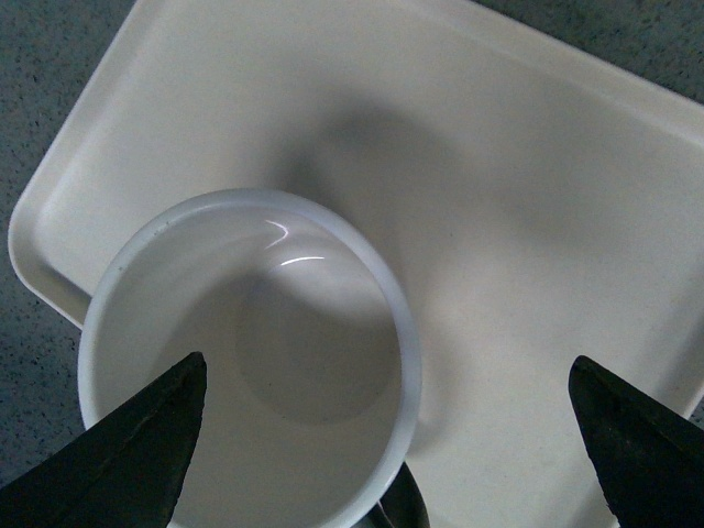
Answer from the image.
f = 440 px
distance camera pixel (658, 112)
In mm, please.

179 millimeters

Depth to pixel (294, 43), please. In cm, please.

21.2 centimeters

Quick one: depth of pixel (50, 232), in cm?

22.4 centimeters

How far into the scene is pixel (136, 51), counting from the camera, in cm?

22.4 centimeters

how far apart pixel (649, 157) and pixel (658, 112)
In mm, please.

18 millimeters

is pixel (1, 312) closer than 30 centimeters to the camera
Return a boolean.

True

